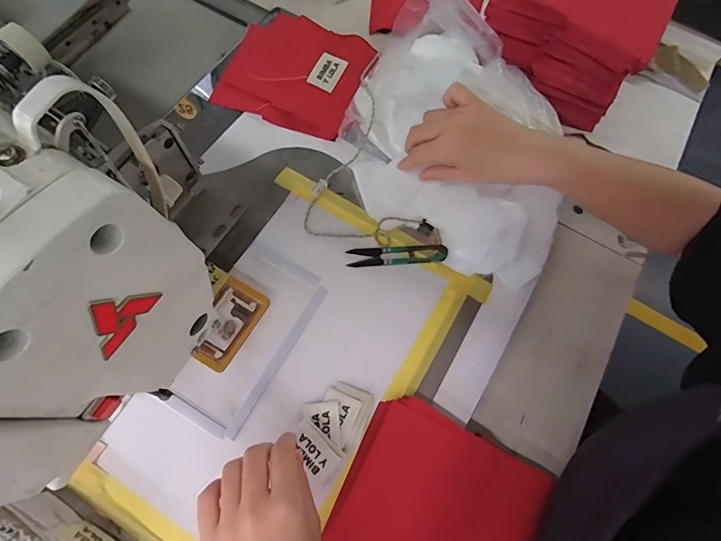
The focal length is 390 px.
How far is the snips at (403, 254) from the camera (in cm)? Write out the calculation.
Opposite edges: (347, 254), (446, 248)
Real size ≈ 10.6 cm
Apparent size = √((446 - 347)² + (254 - 248)²) = 99 px
Distance from the camera = focal length × real size / apparent size = 390 × 10.6 / 99 = 41.8 cm
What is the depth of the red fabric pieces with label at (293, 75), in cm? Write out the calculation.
Opposite edges: (235, 50), (355, 93)
Real size ≈ 16.4 cm
Apparent size = √((355 - 235)² + (93 - 50)²) = 127 px
Distance from the camera = focal length × real size / apparent size = 390 × 16.4 / 127 = 50.4 cm
